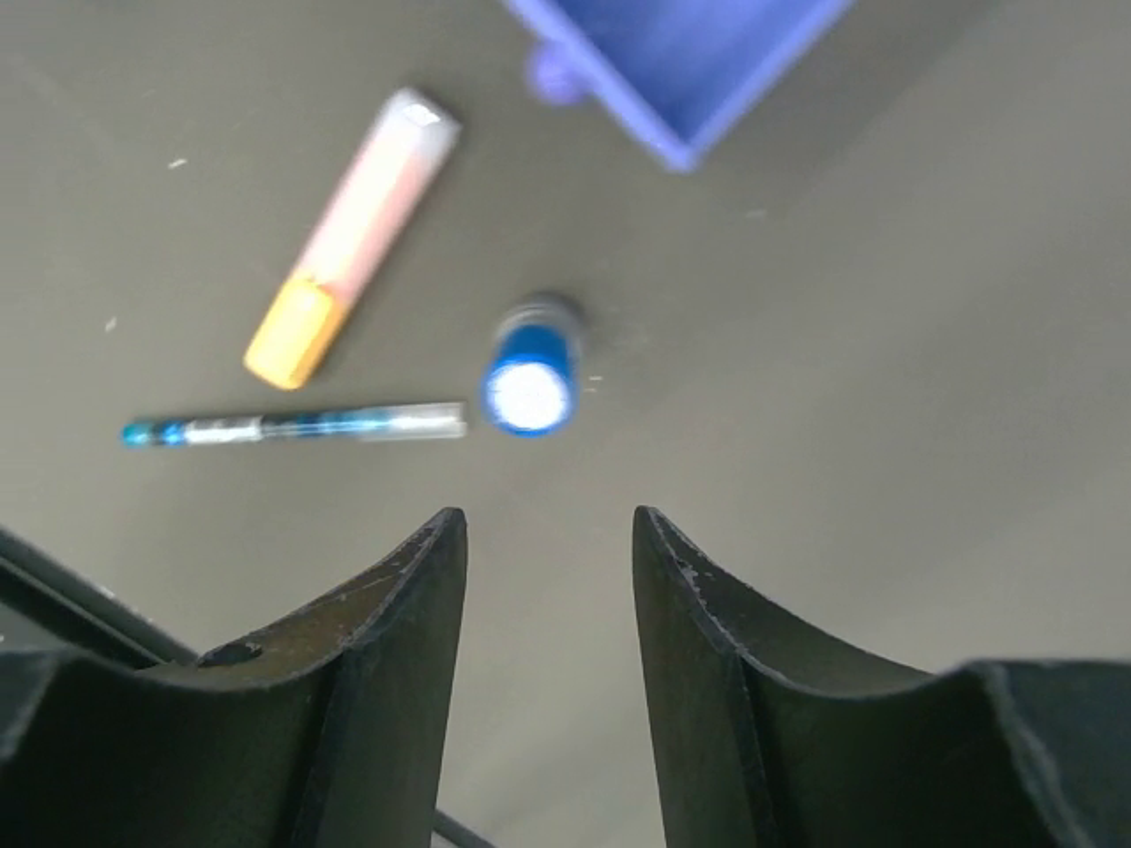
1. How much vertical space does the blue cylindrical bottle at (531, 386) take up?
About 0.06 m
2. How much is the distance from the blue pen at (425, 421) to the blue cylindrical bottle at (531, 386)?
About 0.08 m
